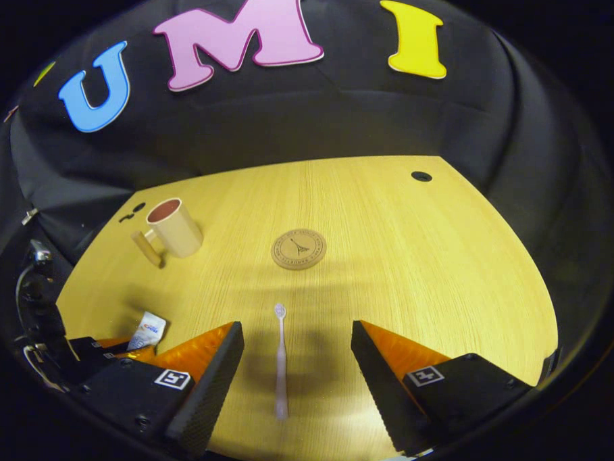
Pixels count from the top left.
Nudge the cup seen at (x=173, y=226) a little rightward in the picture: are the toothbrush seen at (x=278, y=307) and the cup seen at (x=173, y=226) then closer together or further apart?
closer together

Which way, right or left in the image, would the cup seen at (x=173, y=226) be shoved if the toothbrush seen at (x=278, y=307) were pushed straight into it?
left

If you crop this photo from the top edge downward, is the cup seen at (x=173, y=226) the last of the two to be cut away, compared with the toothbrush seen at (x=278, y=307)?
no

